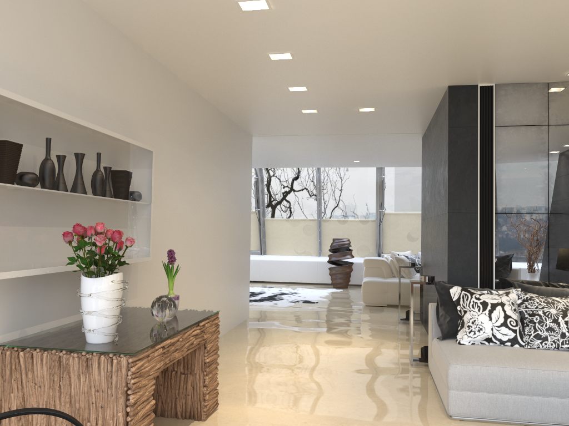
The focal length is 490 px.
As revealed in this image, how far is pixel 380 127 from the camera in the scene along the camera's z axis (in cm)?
710

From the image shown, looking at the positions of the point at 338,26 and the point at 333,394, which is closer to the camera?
the point at 338,26

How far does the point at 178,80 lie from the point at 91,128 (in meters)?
1.97

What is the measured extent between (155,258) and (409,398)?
98.7 inches

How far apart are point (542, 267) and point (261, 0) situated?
3664mm

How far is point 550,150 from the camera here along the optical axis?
16.0 ft

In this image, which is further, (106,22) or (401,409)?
(401,409)

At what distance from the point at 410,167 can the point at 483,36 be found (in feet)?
28.3

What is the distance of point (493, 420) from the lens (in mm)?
3576

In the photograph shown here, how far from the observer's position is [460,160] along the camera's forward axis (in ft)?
16.4

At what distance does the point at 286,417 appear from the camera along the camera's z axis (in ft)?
11.9

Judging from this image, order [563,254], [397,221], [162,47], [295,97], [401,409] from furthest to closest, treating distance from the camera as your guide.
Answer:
1. [397,221]
2. [295,97]
3. [563,254]
4. [162,47]
5. [401,409]

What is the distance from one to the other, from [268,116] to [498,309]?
3786 mm

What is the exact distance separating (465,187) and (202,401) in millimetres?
3259

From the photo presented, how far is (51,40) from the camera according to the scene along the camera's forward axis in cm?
300

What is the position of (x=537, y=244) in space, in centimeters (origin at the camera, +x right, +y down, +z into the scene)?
(248, 31, 485)

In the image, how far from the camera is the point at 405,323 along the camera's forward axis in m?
7.51

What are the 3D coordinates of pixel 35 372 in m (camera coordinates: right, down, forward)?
(-1.28, 0.82, 2.53)

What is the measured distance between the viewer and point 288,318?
7779 millimetres

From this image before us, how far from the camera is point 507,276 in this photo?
16.0ft

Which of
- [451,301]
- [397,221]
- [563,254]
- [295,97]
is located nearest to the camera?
[451,301]

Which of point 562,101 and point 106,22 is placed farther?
point 562,101

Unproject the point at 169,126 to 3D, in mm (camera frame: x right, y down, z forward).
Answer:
(-1104, -828, 4720)
